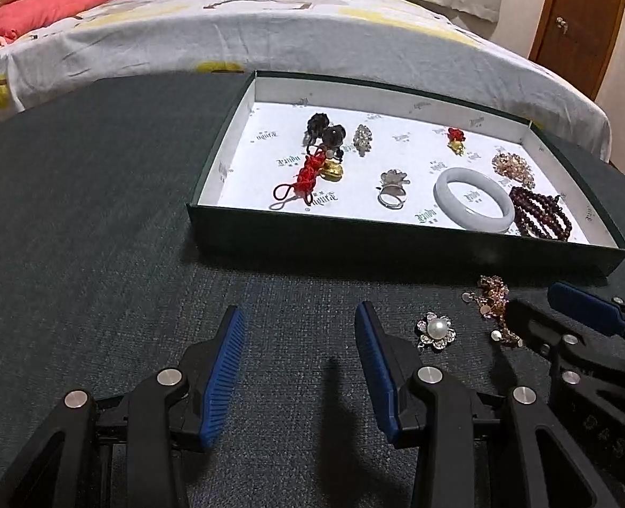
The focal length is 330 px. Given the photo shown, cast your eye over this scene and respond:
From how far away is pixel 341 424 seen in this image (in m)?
0.126

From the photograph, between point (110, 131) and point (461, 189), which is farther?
point (110, 131)

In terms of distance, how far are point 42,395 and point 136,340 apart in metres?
0.062

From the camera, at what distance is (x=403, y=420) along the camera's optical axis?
0.069 metres

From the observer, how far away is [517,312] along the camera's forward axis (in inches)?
5.60

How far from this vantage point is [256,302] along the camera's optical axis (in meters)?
0.162

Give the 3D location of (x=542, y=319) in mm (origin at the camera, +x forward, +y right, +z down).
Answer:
(126, 110, 33)

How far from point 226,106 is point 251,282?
0.239 m

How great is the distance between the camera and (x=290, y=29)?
1.375ft

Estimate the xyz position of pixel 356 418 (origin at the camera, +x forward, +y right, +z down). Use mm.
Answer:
(129, 20, 71)

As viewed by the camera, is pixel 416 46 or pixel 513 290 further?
pixel 416 46

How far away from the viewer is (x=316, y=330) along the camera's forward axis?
0.155 metres

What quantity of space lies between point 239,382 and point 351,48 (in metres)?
0.487

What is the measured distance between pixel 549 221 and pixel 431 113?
170 mm

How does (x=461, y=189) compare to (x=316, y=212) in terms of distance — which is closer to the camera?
(x=316, y=212)

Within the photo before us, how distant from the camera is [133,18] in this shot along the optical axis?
42.3 centimetres

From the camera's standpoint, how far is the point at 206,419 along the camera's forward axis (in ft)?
0.226

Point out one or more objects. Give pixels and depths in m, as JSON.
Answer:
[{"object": "dark green cloth", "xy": [56, 249], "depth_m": 0.165}, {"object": "bed", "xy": [275, 30], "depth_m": 0.420}, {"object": "brooch", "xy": [437, 330], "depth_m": 0.153}]
